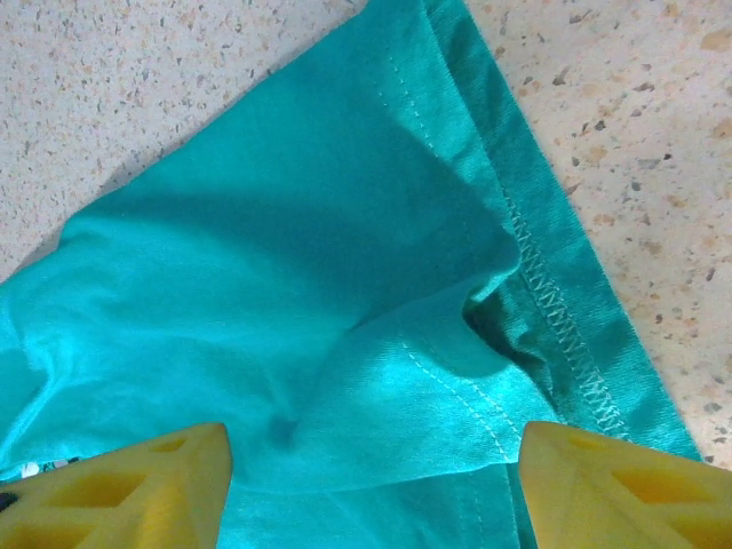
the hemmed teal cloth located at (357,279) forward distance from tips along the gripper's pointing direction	0.046 metres
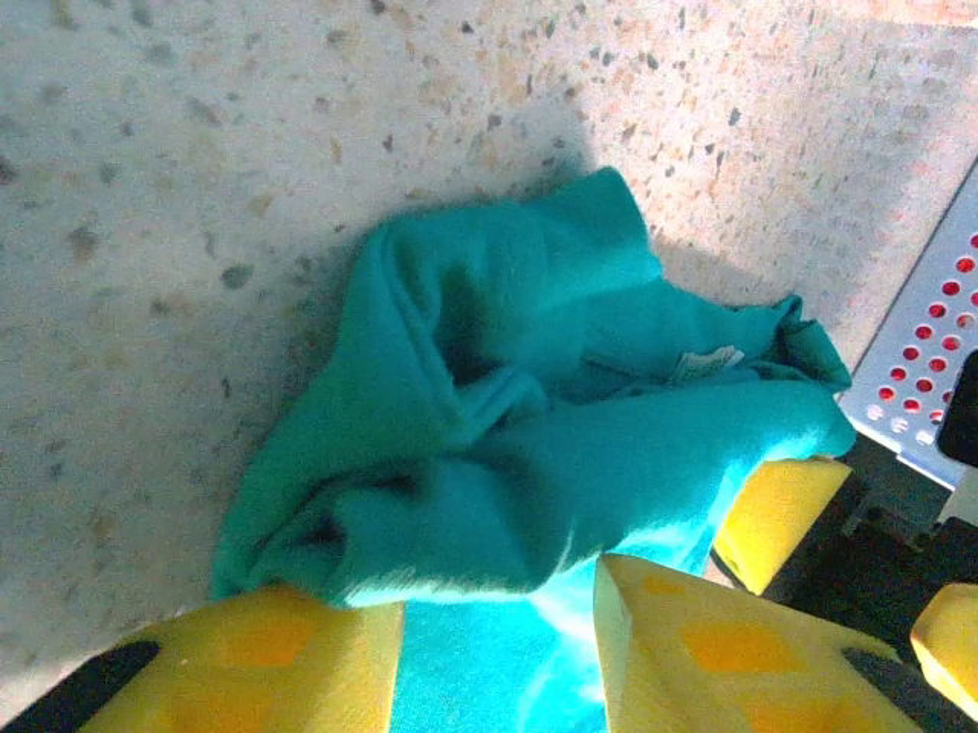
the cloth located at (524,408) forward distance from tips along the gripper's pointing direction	0.014 metres
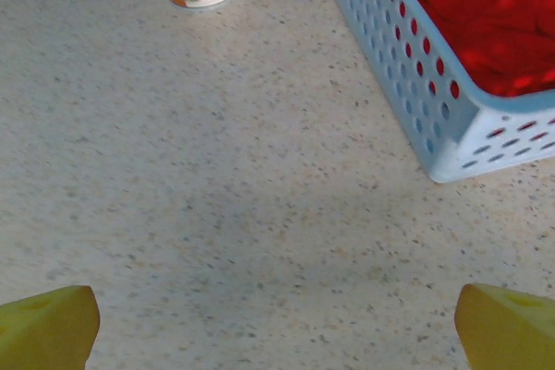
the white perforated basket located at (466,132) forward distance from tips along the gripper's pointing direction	0.082 metres
